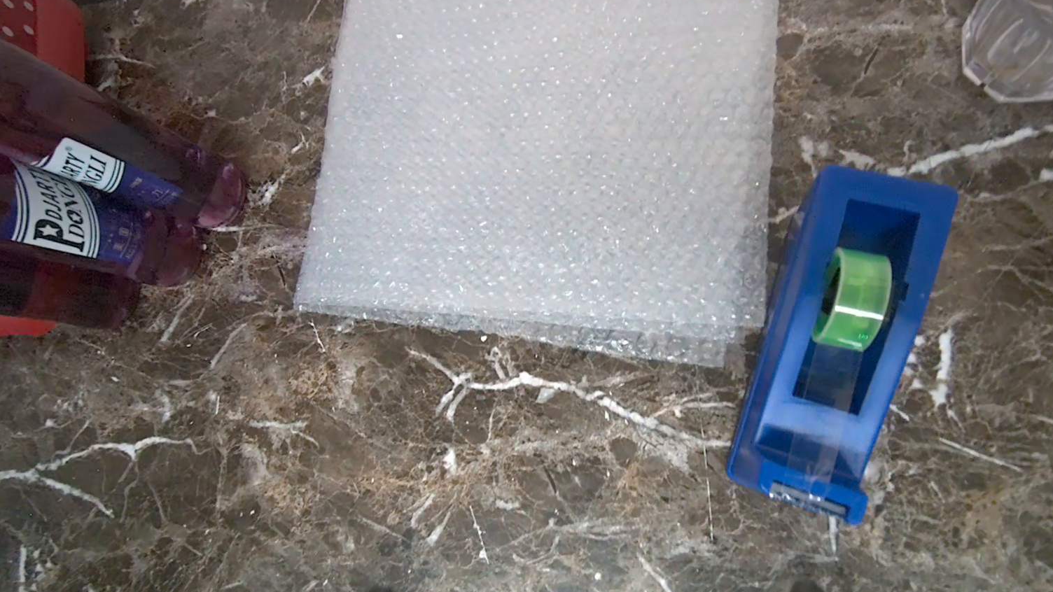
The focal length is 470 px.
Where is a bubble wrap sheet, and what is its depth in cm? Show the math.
Position in the image: (544, 180)
Opposite edges: (327, 127), (769, 145)
Apparent size = sqrt((769 - 327)**2 + (145 - 127)**2) = 442 px
Physical size ~ 30.7 cm
Distance from the camera = focal length * physical size / apparent size = 470 * 30.7 / 442 = 32.6 cm
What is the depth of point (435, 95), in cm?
33.2
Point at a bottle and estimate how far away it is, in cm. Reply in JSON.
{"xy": [91, 229], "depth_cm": 29.8}
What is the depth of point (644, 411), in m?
0.286
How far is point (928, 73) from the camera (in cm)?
27.8
